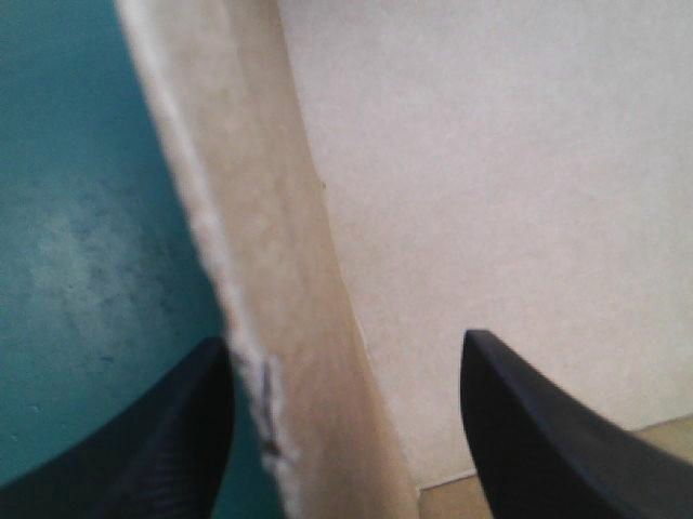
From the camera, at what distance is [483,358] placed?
10.2cm

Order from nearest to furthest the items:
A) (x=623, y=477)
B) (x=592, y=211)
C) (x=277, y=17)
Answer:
(x=623, y=477) → (x=277, y=17) → (x=592, y=211)

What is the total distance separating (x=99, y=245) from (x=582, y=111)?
0.155 metres

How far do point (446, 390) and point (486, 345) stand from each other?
0.088 m

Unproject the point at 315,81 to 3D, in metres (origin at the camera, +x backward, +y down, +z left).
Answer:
(-0.159, -0.045, 0.008)

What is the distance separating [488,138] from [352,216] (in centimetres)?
4.9

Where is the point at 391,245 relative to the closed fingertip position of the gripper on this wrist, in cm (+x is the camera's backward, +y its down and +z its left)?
(-5.4, -2.7, -1.4)

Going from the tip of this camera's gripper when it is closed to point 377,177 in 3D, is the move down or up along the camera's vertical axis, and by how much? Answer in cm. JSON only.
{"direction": "up", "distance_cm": 4.9}

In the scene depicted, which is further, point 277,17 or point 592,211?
point 592,211

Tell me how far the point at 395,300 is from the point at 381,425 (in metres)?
0.043

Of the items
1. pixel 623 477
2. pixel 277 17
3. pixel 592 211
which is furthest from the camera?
pixel 592 211

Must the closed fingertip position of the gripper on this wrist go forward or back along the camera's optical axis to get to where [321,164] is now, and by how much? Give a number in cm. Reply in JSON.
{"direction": "forward", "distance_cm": 4.6}

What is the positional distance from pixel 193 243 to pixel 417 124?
0.260 ft

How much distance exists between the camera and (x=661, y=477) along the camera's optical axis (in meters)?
0.065

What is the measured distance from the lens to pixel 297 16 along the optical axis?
0.505 ft

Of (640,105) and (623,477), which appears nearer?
(623,477)

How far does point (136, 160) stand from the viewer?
16.2 cm

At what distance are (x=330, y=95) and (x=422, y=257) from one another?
0.060m

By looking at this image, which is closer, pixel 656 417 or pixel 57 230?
pixel 57 230

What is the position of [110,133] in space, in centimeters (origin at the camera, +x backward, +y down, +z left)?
(-15.9, -2.9, 6.8)

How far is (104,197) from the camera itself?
0.164 m

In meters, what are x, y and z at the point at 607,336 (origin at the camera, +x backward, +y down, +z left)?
(-0.187, 0.036, -0.092)

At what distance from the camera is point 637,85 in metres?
0.165

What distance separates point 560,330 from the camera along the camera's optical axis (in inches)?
7.30

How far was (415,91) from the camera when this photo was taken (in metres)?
0.162

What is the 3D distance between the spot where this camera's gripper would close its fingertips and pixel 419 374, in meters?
0.073

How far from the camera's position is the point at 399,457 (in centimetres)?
18.8
